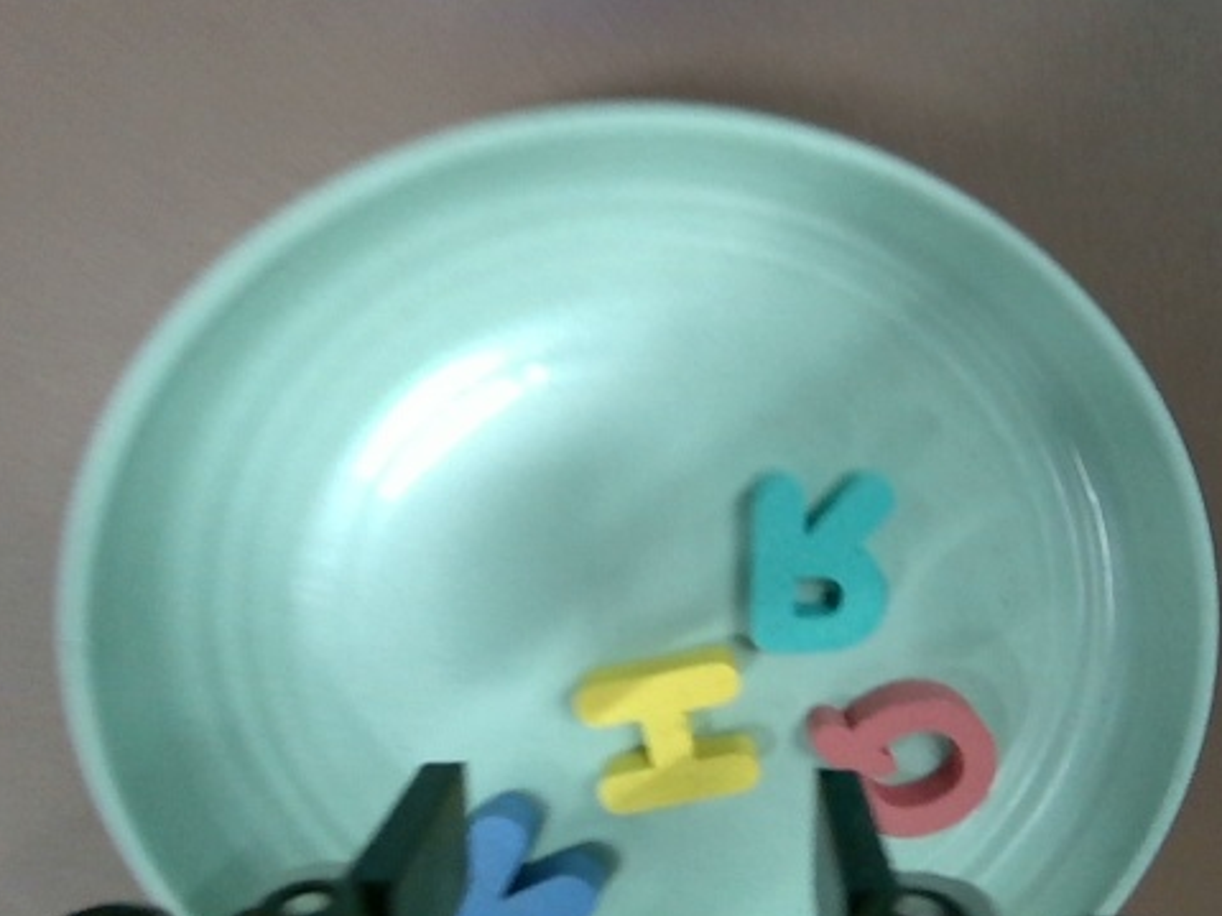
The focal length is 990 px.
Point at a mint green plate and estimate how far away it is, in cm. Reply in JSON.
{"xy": [419, 473], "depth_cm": 18.3}
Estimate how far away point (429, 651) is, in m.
0.194
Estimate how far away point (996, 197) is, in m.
0.174
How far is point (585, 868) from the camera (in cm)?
20.5
